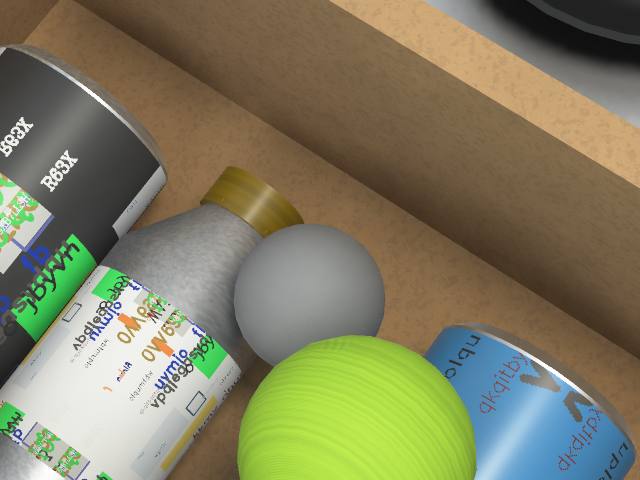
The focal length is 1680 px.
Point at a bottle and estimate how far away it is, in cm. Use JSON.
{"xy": [141, 346], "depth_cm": 47.1}
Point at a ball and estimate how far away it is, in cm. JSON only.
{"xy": [307, 291], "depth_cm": 45.3}
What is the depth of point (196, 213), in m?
0.498
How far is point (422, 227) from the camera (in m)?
0.536
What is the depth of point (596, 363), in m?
0.517
